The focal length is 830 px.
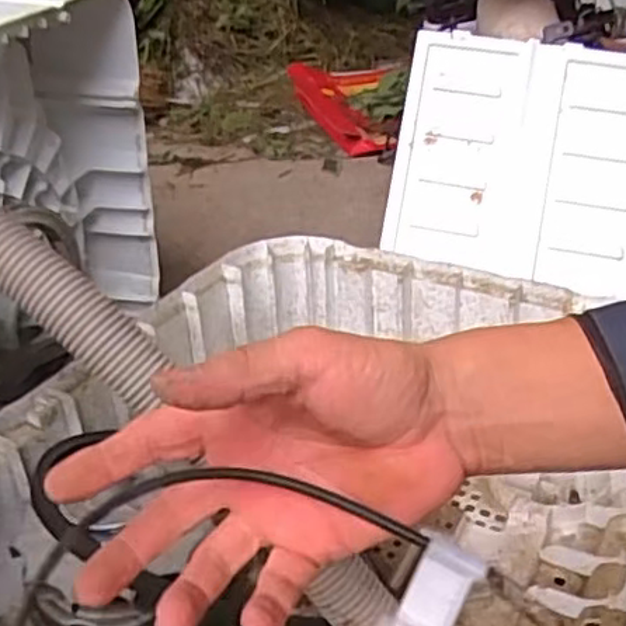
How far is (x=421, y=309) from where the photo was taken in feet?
2.508

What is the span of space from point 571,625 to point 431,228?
0.406 meters

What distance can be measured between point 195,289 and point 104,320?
32.0cm

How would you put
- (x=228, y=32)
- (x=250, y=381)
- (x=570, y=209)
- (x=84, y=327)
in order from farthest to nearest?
(x=228, y=32) > (x=570, y=209) > (x=84, y=327) > (x=250, y=381)

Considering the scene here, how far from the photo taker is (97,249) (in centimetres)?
85.9

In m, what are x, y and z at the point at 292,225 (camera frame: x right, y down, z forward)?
(-0.031, -0.136, 1.282)

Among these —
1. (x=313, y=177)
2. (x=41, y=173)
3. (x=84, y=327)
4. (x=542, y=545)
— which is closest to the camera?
(x=84, y=327)

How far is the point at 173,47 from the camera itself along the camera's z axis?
5.360 ft

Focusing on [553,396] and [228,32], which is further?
[228,32]

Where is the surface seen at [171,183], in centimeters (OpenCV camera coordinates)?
(-22.9, -21.2, 135.6)

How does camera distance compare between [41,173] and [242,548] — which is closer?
[242,548]

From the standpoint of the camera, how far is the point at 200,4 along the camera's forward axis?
161.6cm

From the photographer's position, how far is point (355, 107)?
5.070 feet

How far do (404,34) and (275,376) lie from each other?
1.590m

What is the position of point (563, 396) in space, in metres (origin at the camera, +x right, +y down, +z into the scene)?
(0.105, 0.035, 0.348)

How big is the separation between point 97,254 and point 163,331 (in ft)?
0.603

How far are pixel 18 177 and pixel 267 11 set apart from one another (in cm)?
107.1

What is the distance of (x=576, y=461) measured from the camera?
1.170 feet

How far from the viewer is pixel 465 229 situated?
851 mm

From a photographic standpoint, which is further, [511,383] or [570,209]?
[570,209]

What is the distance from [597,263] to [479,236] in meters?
0.120

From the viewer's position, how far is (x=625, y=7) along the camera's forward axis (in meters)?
1.763

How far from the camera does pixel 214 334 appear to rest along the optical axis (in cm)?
76.7
